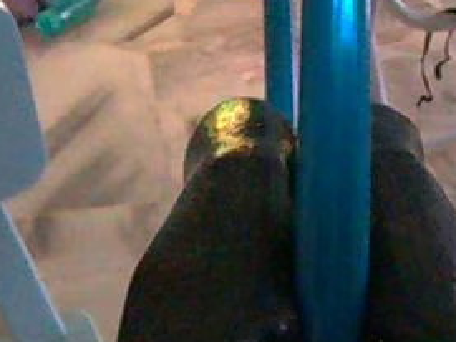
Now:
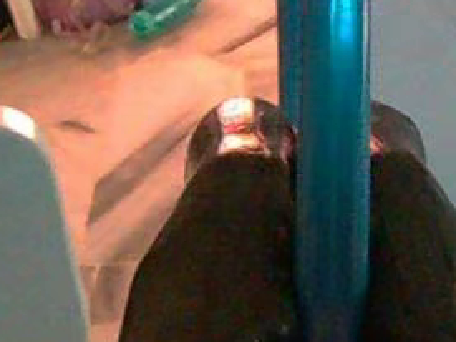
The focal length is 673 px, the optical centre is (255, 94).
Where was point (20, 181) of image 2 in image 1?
out of view
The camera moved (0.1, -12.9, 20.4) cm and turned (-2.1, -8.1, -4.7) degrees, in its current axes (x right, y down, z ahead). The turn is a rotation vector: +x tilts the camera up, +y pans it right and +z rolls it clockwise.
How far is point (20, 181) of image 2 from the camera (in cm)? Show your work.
Same point in image 1: out of view, so can't triangulate
Depth ≈ 37.1 cm
